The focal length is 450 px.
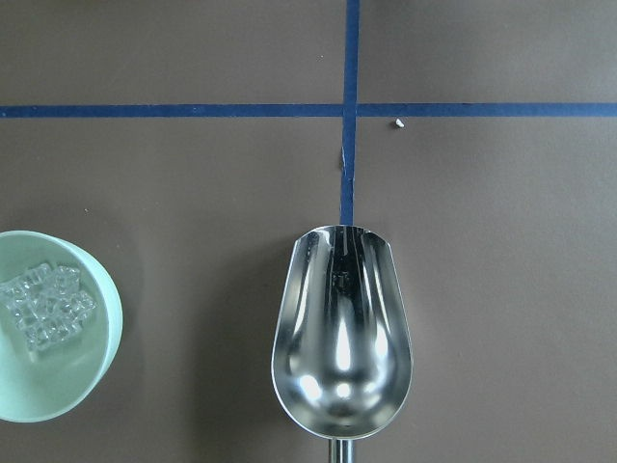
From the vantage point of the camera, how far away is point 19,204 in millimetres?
371

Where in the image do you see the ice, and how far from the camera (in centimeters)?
[45, 306], 35.9 centimeters

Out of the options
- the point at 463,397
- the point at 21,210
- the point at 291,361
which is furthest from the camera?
the point at 21,210

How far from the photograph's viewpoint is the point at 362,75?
34.4cm

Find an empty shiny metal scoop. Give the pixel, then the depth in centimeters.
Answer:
[343,328], 32.3 centimeters

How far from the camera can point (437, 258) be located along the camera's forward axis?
34.1 cm

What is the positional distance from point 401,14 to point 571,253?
0.22 meters

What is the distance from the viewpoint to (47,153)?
1.208 ft

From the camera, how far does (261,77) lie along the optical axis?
1.151ft

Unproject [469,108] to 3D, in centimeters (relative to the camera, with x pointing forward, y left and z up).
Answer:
(33.7, -12.1, 9.2)

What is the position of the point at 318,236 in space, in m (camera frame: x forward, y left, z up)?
(0.337, -0.007, -0.005)

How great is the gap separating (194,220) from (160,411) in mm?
158

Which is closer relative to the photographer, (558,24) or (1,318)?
(558,24)

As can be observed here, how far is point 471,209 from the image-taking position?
0.34 metres

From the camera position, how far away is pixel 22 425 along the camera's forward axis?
1.225ft

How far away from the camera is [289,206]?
350 millimetres

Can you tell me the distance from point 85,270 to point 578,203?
38.6 cm

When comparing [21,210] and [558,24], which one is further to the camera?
[21,210]

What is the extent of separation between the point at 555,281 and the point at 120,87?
37.3cm
